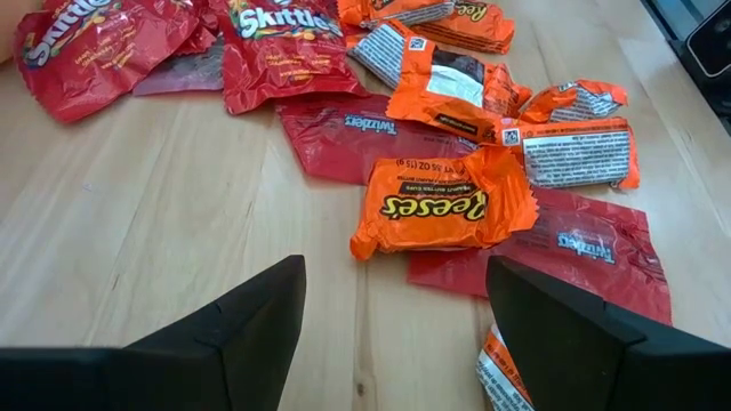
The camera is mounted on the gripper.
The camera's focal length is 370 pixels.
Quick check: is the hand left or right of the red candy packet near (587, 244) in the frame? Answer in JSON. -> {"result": "left"}
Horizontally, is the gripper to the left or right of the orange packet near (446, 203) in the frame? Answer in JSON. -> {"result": "left"}
